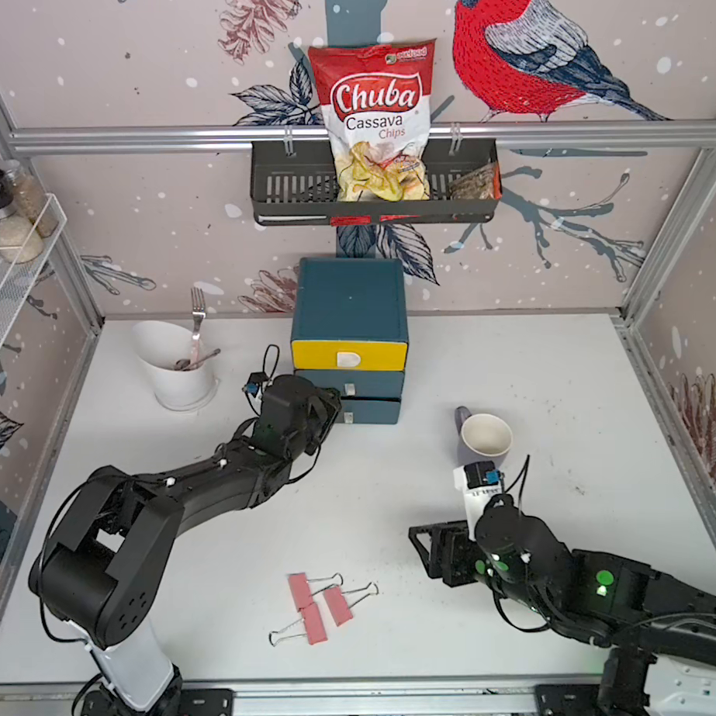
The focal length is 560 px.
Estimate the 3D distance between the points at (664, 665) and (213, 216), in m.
0.991
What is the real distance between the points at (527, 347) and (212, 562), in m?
0.749
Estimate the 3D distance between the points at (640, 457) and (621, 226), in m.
0.461
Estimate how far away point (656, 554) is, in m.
0.887
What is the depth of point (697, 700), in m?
0.591
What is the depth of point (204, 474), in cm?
60.4
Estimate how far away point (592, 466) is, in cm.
99.3
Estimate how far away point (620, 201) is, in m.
1.093
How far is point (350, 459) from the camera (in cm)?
100.2
